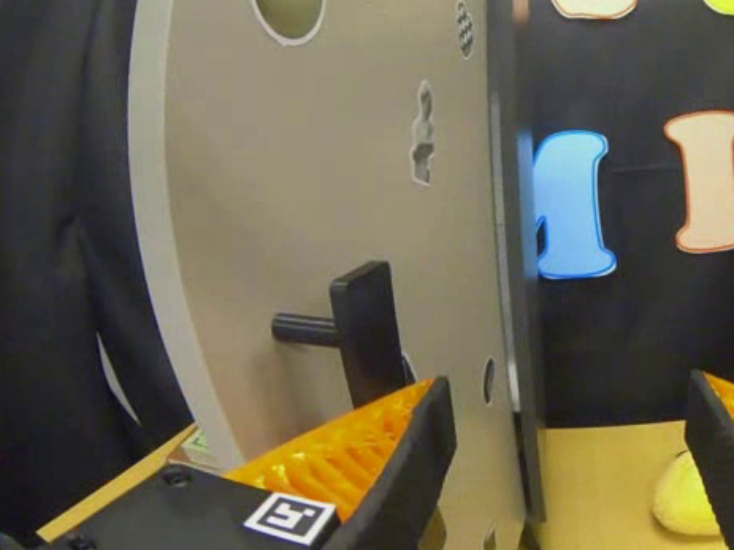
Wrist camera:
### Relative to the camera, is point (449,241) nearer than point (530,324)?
yes

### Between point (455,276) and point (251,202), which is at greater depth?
point (455,276)

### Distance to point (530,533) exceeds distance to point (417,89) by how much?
296 mm

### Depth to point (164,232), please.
132 mm

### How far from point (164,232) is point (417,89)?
185 mm

